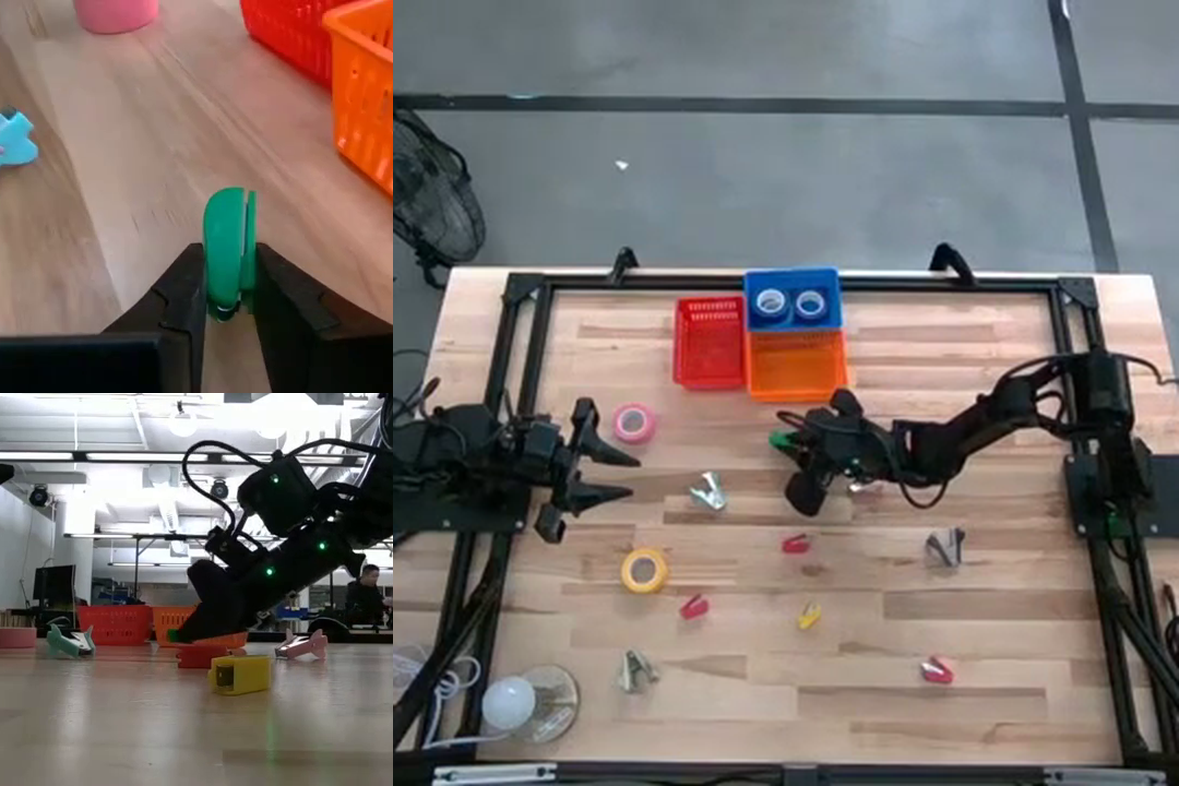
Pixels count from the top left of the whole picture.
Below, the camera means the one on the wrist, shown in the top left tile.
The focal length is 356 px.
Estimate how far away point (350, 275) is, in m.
0.12
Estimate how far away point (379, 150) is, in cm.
12.9
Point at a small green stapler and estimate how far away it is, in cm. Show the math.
Position in the image: (223, 253)
Edge pixels: (230, 187), (230, 318)
Size in the image = 318 − 187 = 131 px
Actual size ≈ 3.9 cm
Distance from the camera = focal length × actual size ÷ size in the image = 356 × 3.9 ÷ 131 = 10.6 cm
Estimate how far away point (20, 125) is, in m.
0.16
